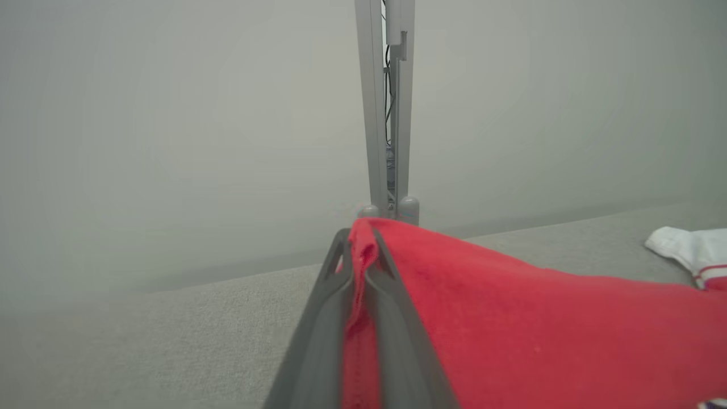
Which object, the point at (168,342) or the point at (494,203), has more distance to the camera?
The more distant is the point at (494,203).
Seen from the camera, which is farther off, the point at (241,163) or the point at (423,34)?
The more distant is the point at (241,163).
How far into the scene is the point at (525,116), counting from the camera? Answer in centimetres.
I'd say 43.5 cm.
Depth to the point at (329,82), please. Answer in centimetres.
Its depth is about 36.8 cm.
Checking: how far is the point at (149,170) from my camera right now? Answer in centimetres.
Approximately 41.0 cm.
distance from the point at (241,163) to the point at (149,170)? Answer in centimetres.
Best guess: 13.6 cm.
